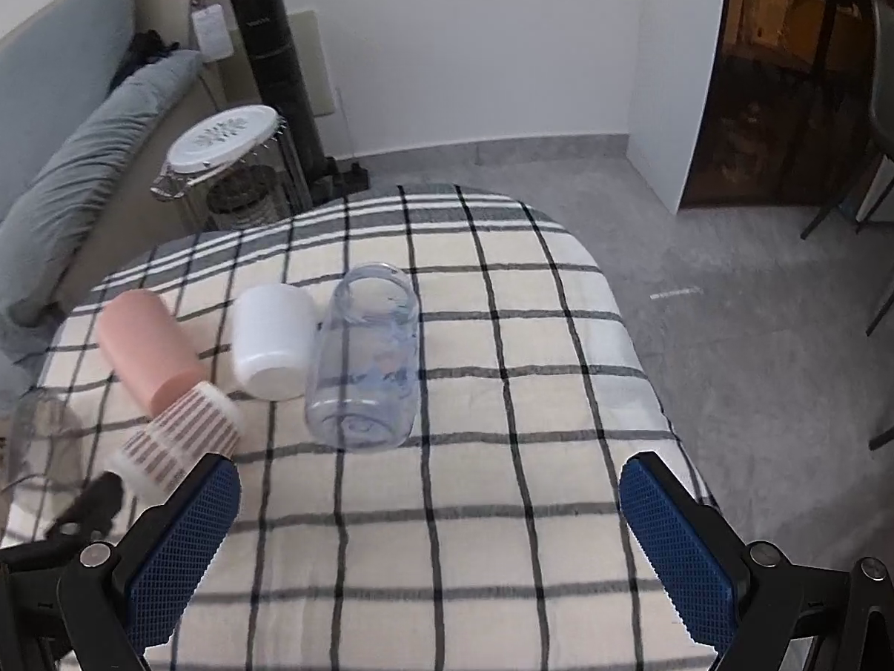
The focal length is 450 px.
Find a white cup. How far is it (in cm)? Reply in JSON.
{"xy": [272, 320], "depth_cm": 30.4}
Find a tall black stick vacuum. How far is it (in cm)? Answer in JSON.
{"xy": [259, 9], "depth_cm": 72.7}
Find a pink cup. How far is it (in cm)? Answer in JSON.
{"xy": [144, 343], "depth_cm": 30.3}
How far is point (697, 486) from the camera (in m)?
0.252
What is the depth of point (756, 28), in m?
0.774
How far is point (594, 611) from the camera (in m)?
0.215
